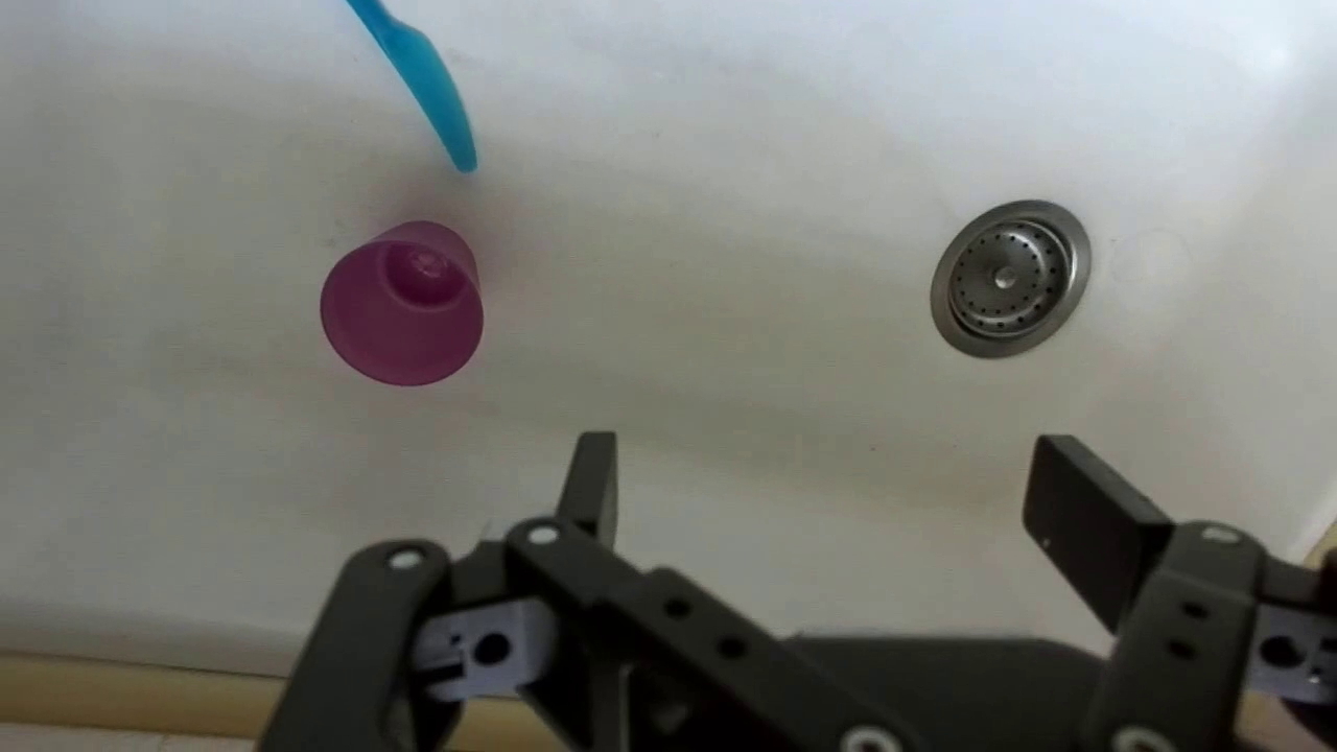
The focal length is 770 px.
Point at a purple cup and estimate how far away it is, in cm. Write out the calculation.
Position in the image: (401, 304)
Opposite edges: (389, 230), (412, 385)
Apparent span = sqrt((412 - 389)**2 + (385 - 230)**2) = 157 px
Actual span ~ 8.7 cm
Depth = focal length * actual span / apparent span = 770 * 8.7 / 157 = 42.7 cm
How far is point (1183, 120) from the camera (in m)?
0.466
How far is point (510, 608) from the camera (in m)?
0.112
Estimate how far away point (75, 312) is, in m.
0.418
